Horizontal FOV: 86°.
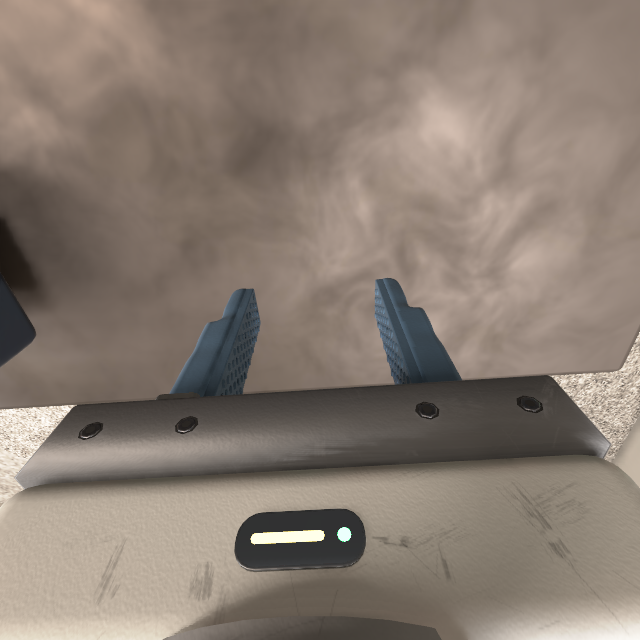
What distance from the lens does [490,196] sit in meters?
0.236

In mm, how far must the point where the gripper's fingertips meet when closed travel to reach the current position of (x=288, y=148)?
119

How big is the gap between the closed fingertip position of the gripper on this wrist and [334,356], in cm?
15.1

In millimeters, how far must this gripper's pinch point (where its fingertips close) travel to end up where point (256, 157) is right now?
121

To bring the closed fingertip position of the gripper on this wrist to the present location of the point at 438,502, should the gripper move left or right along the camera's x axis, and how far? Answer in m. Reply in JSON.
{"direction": "right", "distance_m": 0.020}

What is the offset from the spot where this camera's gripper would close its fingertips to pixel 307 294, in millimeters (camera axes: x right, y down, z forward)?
(-8, -12, 112)

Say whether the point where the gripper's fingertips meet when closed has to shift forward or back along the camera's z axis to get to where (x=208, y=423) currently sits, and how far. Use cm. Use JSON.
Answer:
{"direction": "back", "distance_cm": 9.2}

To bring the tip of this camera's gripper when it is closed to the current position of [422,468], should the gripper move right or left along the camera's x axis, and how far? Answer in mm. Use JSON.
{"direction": "right", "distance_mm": 20}

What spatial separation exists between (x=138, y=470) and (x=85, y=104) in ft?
0.792

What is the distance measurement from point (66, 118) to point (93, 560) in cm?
25.9

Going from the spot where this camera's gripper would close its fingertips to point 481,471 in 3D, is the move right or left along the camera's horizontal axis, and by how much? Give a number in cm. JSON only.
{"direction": "right", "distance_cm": 2.9}

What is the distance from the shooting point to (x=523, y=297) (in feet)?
0.911

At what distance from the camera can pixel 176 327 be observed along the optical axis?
291 mm

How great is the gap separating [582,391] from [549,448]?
1817mm

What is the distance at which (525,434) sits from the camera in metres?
0.063

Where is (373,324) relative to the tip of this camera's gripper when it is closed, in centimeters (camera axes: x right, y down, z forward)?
(4.8, 1.3, 12.7)

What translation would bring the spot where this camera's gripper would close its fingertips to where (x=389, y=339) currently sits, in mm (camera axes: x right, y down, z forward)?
(28, 16, -36)

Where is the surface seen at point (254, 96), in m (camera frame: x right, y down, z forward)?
(-0.040, -0.135, 0.206)

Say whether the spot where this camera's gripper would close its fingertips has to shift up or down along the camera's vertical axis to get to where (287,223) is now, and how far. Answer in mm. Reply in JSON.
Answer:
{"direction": "up", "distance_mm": 61}

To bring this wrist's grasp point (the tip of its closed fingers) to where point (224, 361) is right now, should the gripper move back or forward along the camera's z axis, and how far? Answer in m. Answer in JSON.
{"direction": "back", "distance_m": 0.052}
